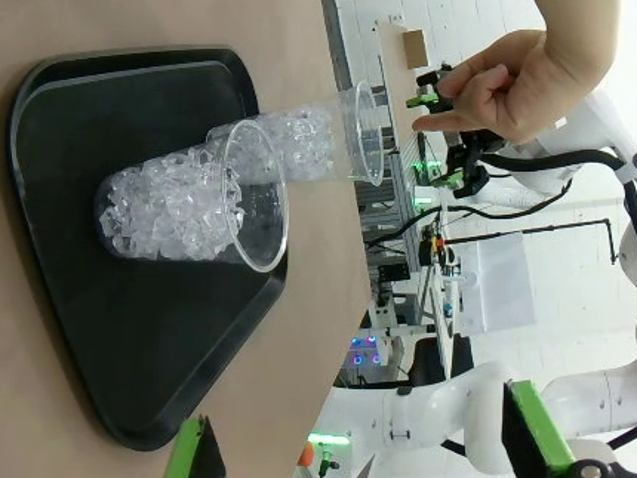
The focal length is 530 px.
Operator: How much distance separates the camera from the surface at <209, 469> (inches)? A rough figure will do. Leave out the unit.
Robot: 5
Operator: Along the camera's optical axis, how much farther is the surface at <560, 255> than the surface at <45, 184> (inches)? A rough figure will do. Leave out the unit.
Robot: 147
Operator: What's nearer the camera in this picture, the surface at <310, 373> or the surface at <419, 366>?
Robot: surface at <310, 373>
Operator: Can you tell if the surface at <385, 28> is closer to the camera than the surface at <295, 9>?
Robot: No.
